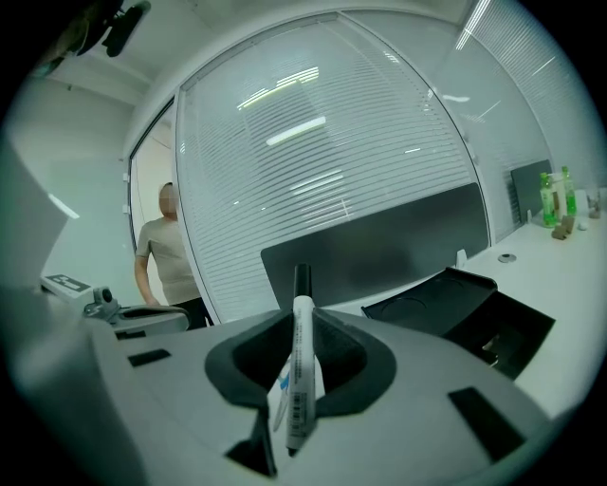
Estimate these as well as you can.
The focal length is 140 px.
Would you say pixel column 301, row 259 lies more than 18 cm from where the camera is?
Yep.
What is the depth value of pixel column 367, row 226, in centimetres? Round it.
39 cm.
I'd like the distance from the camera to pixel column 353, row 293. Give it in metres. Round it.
0.42 m.
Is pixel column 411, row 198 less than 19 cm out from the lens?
Nope.
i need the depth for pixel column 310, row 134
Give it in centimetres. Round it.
43 cm.
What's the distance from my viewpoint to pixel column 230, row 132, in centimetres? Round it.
50 cm.
